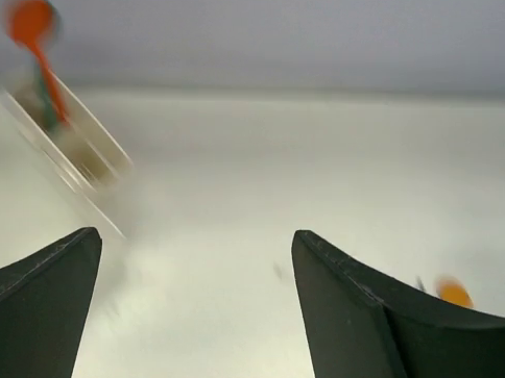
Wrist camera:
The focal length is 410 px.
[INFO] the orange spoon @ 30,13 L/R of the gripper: Left.
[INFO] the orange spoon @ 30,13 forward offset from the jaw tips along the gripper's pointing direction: 23 cm.
